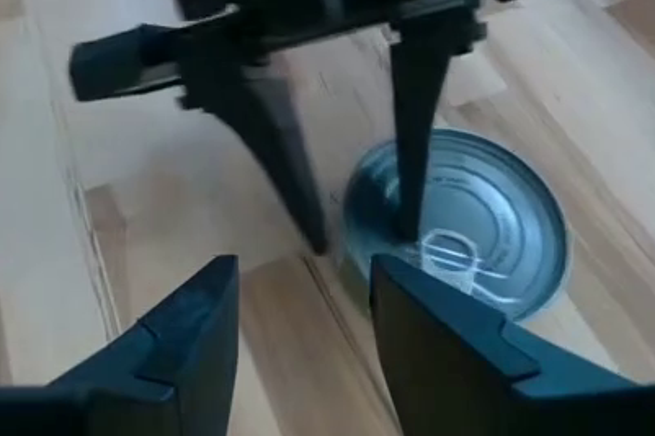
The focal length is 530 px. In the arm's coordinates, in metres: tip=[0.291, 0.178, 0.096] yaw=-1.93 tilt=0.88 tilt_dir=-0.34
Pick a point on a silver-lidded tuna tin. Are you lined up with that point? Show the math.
Silver-lidded tuna tin: pixel (492, 247)
Going straight down, the gripper lands at: (295, 373)
Error right in the image ~ 0.073 m
Error up in the image ~ 0.039 m
Image right, in the arm's axes = (cos(yaw), sin(yaw)) = (cos(-1.93), sin(-1.93)) = (-0.352, -0.936)
Image up, in the arm's axes = (-sin(yaw), cos(yaw)) = (0.936, -0.352)
Move = error right * image right + error up * image up = 0.073 * (-0.352, -0.936) + 0.039 * (0.936, -0.352) = (0.011, -0.082) m
New position = tip + move = (0.291, 0.178) + (0.011, -0.082) = (0.302, 0.096) m
Distance to move = sqrt(0.011**2 + (-0.082)**2) = 0.083 m
Lined up (within 0.02 m)? 0.083 >= 0.02, so no
